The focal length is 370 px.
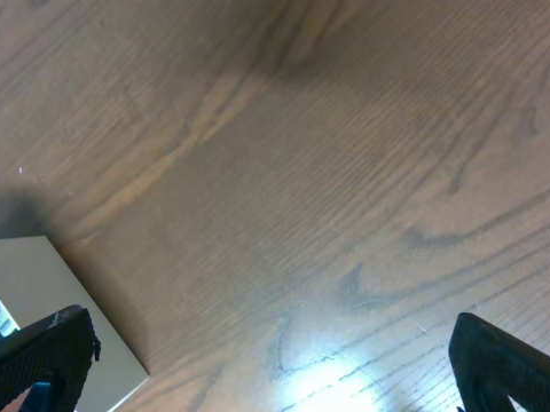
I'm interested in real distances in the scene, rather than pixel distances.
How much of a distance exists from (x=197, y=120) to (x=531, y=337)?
13.61 inches

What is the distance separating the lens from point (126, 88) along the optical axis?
1.244 ft

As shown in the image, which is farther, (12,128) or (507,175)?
(12,128)

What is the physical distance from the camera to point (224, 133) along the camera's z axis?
1.171ft

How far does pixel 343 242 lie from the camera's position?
0.33 m

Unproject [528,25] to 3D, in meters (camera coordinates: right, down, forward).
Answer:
(0.208, -0.148, 0.306)

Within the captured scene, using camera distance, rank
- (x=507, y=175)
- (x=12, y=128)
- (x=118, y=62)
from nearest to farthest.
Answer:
1. (x=507, y=175)
2. (x=118, y=62)
3. (x=12, y=128)

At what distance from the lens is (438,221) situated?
31.7 centimetres

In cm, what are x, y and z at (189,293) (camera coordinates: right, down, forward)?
(-8.3, 8.5, 36.1)

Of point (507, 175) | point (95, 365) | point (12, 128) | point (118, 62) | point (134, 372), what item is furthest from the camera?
point (12, 128)

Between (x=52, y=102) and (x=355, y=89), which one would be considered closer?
(x=355, y=89)

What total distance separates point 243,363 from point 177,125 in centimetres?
23.9

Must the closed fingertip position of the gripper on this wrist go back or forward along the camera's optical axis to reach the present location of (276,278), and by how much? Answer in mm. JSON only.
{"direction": "forward", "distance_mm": 249}

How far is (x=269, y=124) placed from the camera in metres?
0.35

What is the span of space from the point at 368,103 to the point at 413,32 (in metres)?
0.07

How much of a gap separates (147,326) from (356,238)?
0.22 m

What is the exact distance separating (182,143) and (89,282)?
0.17 meters

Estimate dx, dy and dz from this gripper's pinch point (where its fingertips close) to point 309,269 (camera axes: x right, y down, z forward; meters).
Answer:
(0.034, 0.023, 0.243)

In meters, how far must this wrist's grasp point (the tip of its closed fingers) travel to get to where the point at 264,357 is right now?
0.27

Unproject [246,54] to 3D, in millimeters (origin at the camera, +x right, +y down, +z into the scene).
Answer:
(-27, -145, 354)

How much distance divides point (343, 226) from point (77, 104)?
1.003 ft

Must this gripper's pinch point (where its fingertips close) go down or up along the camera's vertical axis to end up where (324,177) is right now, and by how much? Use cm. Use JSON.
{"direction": "up", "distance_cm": 6.0}

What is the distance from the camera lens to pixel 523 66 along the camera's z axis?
30.7cm

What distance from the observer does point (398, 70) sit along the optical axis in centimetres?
32.6

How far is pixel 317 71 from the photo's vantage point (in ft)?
1.11

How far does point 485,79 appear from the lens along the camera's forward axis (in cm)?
31.2

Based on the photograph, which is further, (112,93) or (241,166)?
(112,93)
